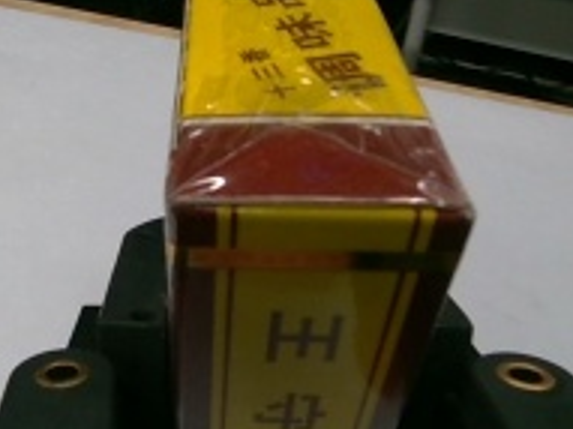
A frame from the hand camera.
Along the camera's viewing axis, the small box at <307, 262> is 6 centimeters out.
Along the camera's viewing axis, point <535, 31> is 163 centimeters out.
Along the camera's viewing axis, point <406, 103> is 7 centimeters out.
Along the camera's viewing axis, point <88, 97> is 37 centimeters out.
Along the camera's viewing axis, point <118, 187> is 30 centimeters out.
